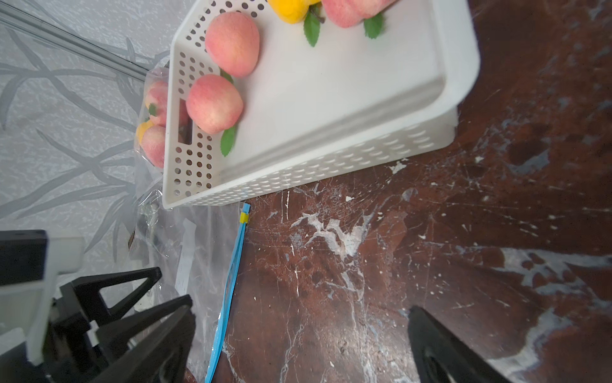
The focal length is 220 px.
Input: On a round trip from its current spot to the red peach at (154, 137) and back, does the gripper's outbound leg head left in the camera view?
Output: Yes
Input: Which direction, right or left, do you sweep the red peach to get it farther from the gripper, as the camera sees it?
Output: Left
